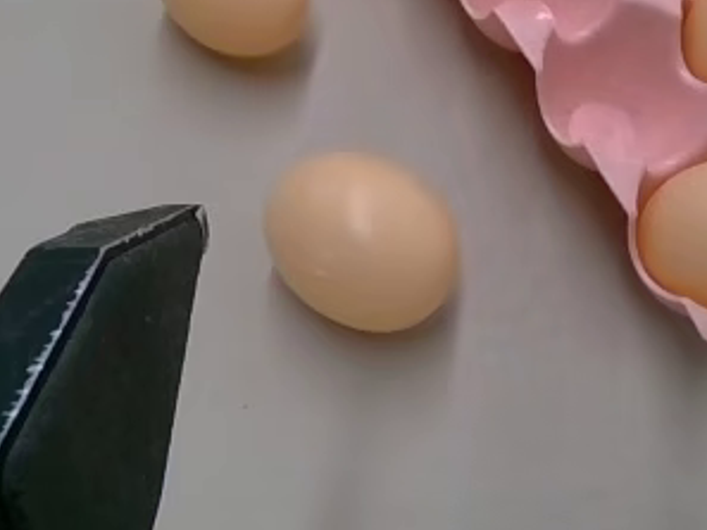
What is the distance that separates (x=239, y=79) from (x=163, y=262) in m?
0.180

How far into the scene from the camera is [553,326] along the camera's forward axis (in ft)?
0.767

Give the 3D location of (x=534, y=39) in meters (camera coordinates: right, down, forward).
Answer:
(0.047, -0.058, 0.237)

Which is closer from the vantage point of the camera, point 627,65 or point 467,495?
point 467,495

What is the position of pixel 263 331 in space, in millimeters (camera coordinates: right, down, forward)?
(-21, 15, 224)

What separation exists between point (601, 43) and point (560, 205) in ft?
0.151

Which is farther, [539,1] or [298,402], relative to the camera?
[539,1]

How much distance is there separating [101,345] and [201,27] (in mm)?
189

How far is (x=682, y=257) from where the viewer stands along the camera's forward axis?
0.707 ft

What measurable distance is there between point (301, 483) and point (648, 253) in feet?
0.318

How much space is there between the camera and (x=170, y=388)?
0.091 meters

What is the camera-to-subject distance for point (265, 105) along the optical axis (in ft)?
0.843

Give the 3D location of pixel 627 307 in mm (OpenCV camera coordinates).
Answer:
(71, 11, 239)

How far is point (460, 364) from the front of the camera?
8.87 inches

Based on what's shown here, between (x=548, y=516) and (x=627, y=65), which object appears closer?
(x=548, y=516)

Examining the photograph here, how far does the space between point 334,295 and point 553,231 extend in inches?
2.82

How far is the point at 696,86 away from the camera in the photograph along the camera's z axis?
239 mm

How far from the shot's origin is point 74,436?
6.9 centimetres

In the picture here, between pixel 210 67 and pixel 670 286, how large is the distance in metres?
0.136

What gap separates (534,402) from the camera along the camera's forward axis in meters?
0.223

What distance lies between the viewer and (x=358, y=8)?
279 millimetres
